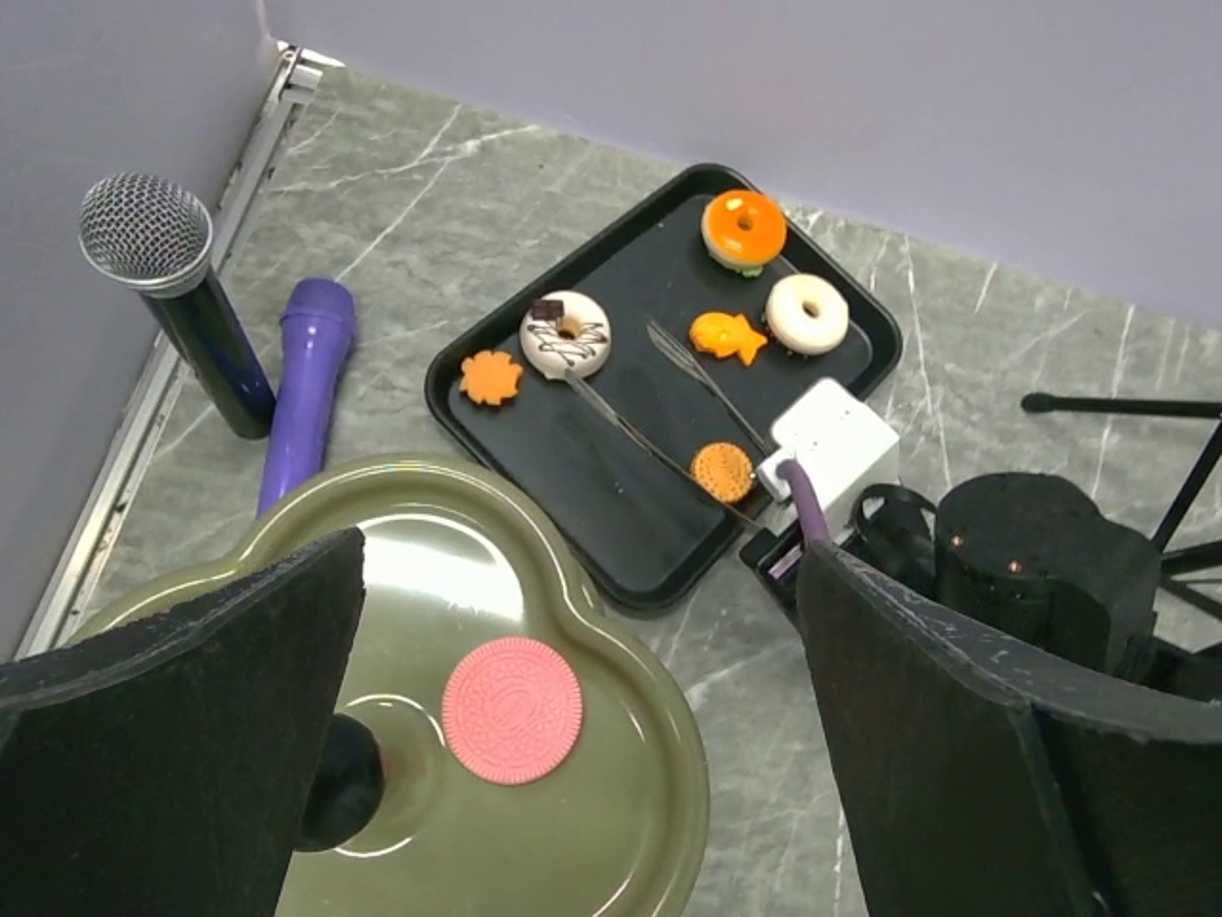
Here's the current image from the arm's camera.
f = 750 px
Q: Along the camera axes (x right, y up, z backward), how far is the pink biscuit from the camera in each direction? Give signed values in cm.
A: (-3.0, -7.8, -23.6)
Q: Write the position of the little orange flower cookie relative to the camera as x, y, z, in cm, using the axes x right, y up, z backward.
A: (-8.5, 6.4, -54.2)
